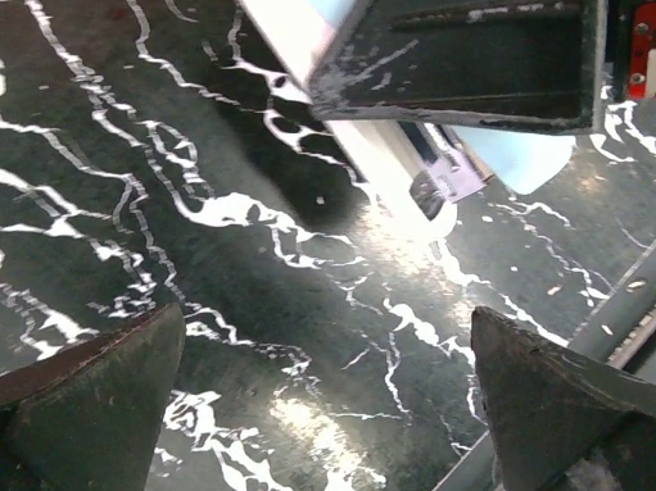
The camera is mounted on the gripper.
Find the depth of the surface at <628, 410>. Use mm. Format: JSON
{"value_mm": 74}
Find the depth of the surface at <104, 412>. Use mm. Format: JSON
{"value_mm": 99}
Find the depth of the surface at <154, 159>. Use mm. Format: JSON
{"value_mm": 222}
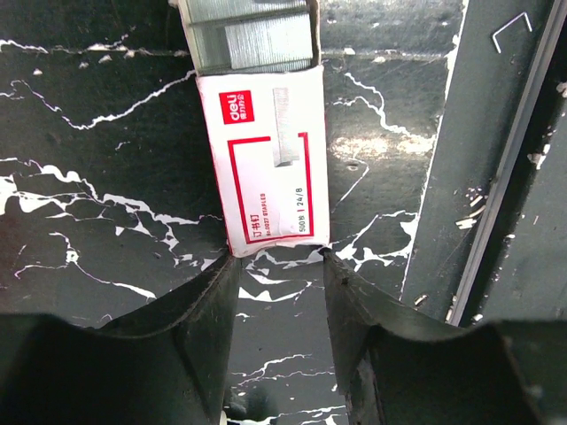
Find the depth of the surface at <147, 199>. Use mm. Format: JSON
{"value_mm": 135}
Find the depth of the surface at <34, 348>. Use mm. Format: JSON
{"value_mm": 34}
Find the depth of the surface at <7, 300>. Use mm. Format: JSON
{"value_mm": 155}
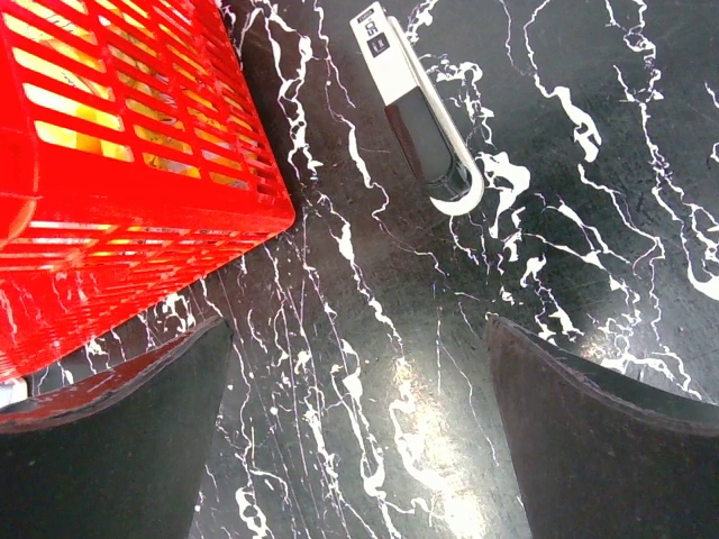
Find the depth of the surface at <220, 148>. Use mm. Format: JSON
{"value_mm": 277}
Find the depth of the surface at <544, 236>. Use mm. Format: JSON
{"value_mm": 284}
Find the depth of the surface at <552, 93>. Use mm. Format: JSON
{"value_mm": 280}
